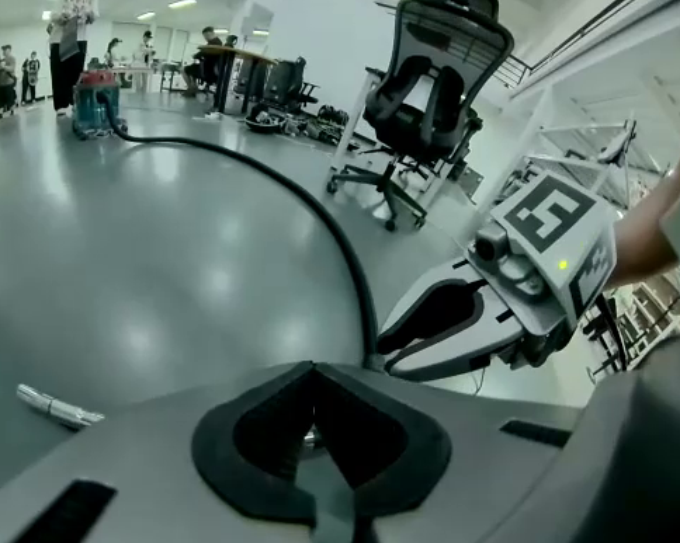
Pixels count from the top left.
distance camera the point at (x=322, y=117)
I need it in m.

3.749 m.

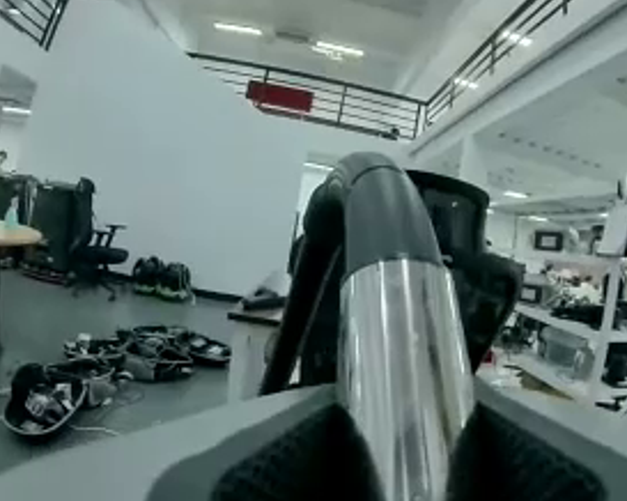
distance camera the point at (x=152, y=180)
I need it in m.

4.181 m.

